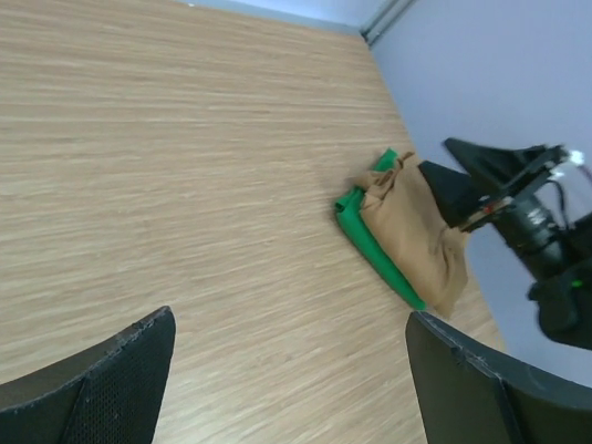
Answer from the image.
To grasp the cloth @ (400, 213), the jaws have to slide right.
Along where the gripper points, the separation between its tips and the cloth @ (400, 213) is 29.4cm.
